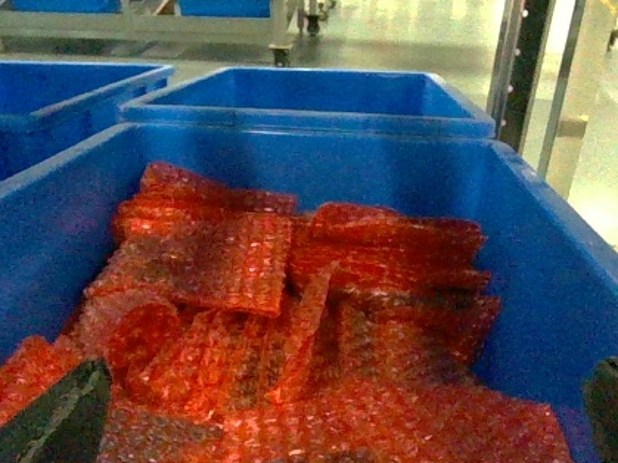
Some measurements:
How far into the scene is the spot at pixel (149, 264), counting from the camera?
Answer: Along the camera's viewing axis, the spot at pixel (149, 264) is 43.1cm out.
How far into the scene is the spot at pixel (87, 428), counting from the camera?
Answer: Along the camera's viewing axis, the spot at pixel (87, 428) is 8.9cm out.
How far into the scene is the spot at pixel (9, 188), counting from the camera?
Answer: Along the camera's viewing axis, the spot at pixel (9, 188) is 35.3cm out.
How far into the scene is the spot at pixel (450, 257), counting from the camera?
Answer: Along the camera's viewing axis, the spot at pixel (450, 257) is 46.1cm out.
How far into the scene is the spot at pixel (334, 379), counting from the camera?
Answer: Along the camera's viewing axis, the spot at pixel (334, 379) is 36.7cm out.
How far into the scene is the spot at pixel (444, 426), counting from the camera?
Answer: Along the camera's viewing axis, the spot at pixel (444, 426) is 26.3cm out.
Looking at this photo, what's the depth of the spot at pixel (394, 328)?
Answer: From the look of it, the spot at pixel (394, 328) is 41.8cm from the camera.
Roughly how far is the spot at pixel (149, 264) from the spot at pixel (394, 328) in the actual scene?
Answer: From the spot at pixel (149, 264) to the spot at pixel (394, 328) it is 18.3cm.
